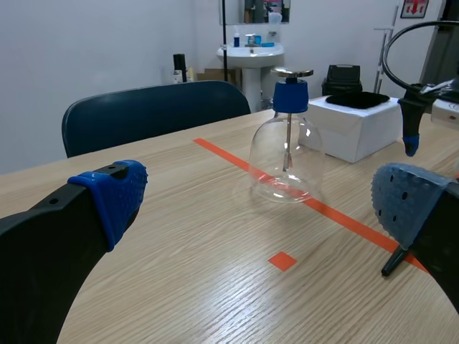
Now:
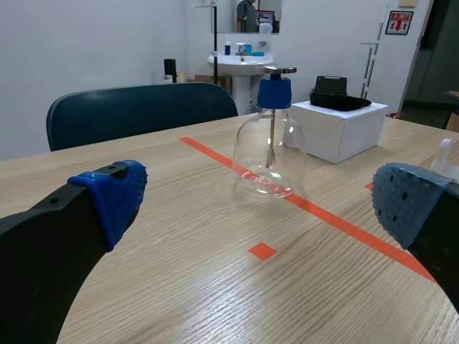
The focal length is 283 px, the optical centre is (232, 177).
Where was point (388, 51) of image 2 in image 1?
[404, 35]
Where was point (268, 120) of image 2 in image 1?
[285, 124]
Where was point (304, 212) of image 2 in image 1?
[323, 217]
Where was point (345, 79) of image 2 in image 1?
[358, 67]
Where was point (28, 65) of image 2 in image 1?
[41, 67]
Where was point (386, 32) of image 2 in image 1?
[402, 16]
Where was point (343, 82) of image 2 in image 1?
[357, 71]
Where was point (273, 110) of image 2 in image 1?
[289, 114]
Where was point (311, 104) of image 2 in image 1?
[327, 102]
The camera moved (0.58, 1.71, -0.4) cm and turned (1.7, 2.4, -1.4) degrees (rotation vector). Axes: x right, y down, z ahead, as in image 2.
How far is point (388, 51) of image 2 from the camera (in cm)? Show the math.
Same point in image 1: (404, 35)
Lens distortion: small
Corrected for the turn = (404, 35) rotated by (-1.7, -2.4, 1.4) degrees = (389, 53)
Disparity in y = 53 - 51 = 2 px, too small to triangulate
Estimated depth: about 240.4 cm
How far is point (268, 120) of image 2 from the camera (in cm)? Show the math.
Same point in image 1: (285, 124)
Lens distortion: small
Corrected for the turn = (285, 124) rotated by (-1.7, -2.4, 1.4) degrees = (274, 134)
Disparity in y = 134 - 120 = 14 px
Pixels from centre = 134 - 177 = -43 px
Depth = (focal length * move down - pixels from centre * move ahead) / disparity = (283 * 1.71 - (-43) * (-0.4)) / 14 = (483.93 - 17.2) / 14 = 466.73 / 14 = 33.3 cm
